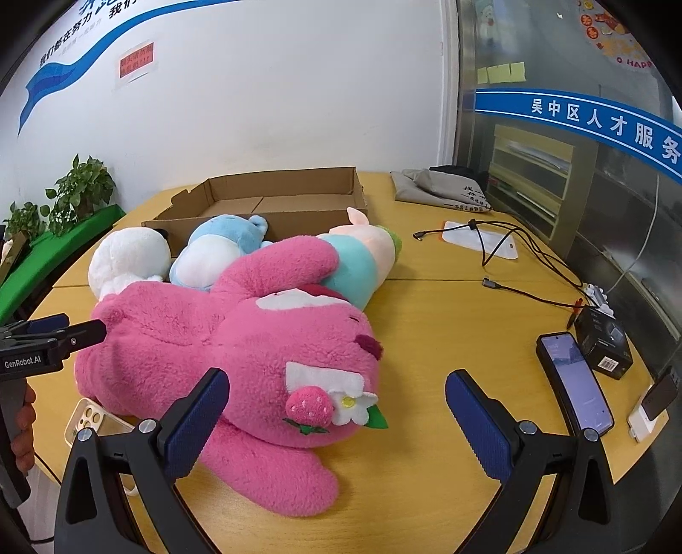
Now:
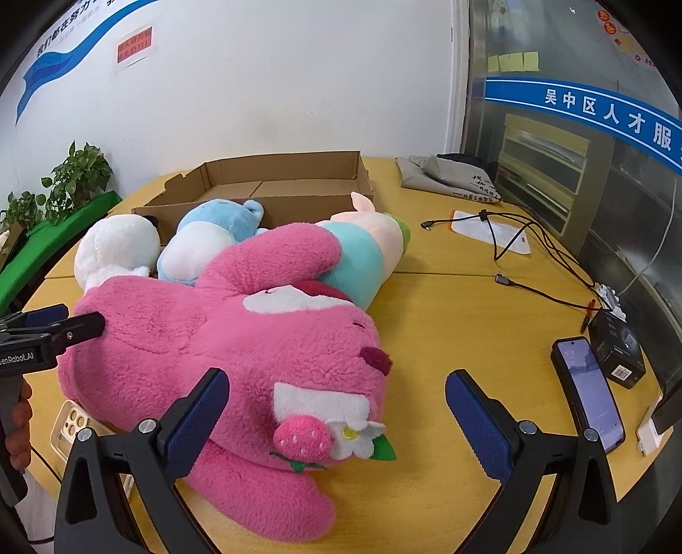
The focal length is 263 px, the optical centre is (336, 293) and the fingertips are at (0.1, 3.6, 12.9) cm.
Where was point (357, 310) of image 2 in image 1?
[353, 308]
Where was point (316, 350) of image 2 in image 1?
[319, 336]
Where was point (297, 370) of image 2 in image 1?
[305, 351]
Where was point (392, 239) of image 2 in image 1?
[385, 249]
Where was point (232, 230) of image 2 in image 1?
[240, 243]
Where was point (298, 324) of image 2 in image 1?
[304, 318]
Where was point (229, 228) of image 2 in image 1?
[238, 241]
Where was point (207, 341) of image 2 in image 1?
[226, 334]
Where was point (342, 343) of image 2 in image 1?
[340, 332]
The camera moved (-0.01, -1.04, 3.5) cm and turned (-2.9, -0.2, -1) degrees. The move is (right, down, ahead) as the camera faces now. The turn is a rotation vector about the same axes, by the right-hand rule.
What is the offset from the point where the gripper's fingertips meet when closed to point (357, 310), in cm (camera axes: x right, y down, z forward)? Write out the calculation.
Same point in image 1: (353, 308)
Lens distortion: small
With the camera's turn undone = (353, 308) rotated by (2.9, 0.2, 1) degrees = (354, 295)
Parallax in y = 295 − 310 = -15 px
Pixels from centre = 295 − 293 = 2 px
Depth = (focal length × move down − pixels from centre × move ahead) ÷ parallax = (263 × (-1.04) − 2 × 3.5) ÷ (-15) = (-273.52 − 7) ÷ (-15) = -280.52 ÷ (-15) = 18.7 cm
Right of the camera = (x − centre x) × depth ÷ focal length = (357 − 336) × 18.7 ÷ 263 = 1.5 cm
Down from the camera = (y − centre y) × depth ÷ focal length = (310 − 293) × 18.7 ÷ 263 = 1.2 cm
From the fingertips = (right, down, depth) − fingertips = (1.5, 1.2, 18.7) − (0.1, 3.6, 12.9) = (1.4, -2.4, 5.8) cm
Is that point where the fingertips would close? no
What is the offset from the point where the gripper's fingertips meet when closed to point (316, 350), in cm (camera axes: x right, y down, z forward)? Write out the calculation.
Same point in image 1: (319, 336)
Lens distortion: small
With the camera's turn undone = (319, 336) rotated by (2.9, 0.2, 1) degrees = (319, 322)
Parallax in y = 322 − 350 = -28 px
Pixels from centre = 322 − 293 = 29 px
Depth = (focal length × move down − pixels from centre × move ahead) ÷ parallax = (263 × (-1.04) − 29 × 3.5) ÷ (-28) = (-273.52 − 101.5) ÷ (-28) = -375.02 ÷ (-28) = 13.4 cm
Right of the camera = (x − centre x) × depth ÷ focal length = (316 − 336) × 13.4 ÷ 263 = -1.0 cm
Down from the camera = (y − centre y) × depth ÷ focal length = (350 − 293) × 13.4 ÷ 263 = 2.9 cm
From the fingertips = (right, down, depth) − fingertips = (-1.0, 2.9, 13.4) − (0.1, 3.6, 12.9) = (-1.1, -0.7, 0.5) cm
Is that point where the fingertips would close? maybe
